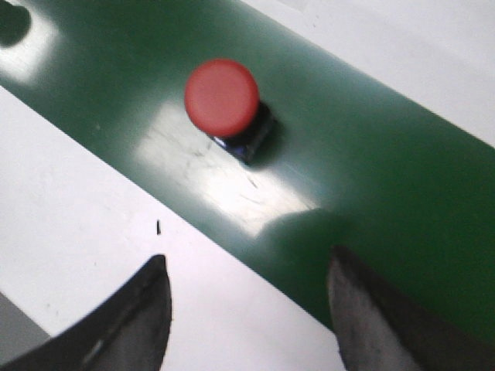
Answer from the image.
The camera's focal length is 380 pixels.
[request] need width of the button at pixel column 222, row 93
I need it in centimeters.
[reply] 2.9 cm
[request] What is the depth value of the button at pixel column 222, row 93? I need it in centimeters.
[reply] 14.6 cm
